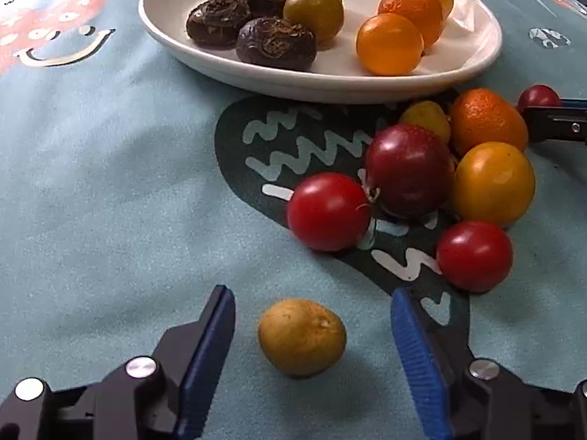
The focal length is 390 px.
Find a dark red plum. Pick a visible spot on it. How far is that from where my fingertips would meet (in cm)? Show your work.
Where the fingertips would meet: pixel (310, 295), depth ≈ 13.1 cm
Dark red plum: pixel (408, 170), depth ≈ 15.0 cm
Forward = object depth − fingertip depth = 15.0 − 13.1 = 1.9 cm
Right of the fingertips ≈ 3.8 cm
Down from the fingertips ≈ -4.3 cm
Distance = √(forward² + right² + down²) = √(1.9² + 3.8² + (-4.3)²) = 6.0 cm
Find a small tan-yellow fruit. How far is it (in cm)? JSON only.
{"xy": [302, 336], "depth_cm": 11.2}
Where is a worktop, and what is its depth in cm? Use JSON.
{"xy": [11, 196], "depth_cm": 15.0}
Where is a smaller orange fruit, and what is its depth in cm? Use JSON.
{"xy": [493, 184], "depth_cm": 15.0}
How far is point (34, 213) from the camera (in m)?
0.147
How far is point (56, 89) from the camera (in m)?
0.202
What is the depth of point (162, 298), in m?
0.134
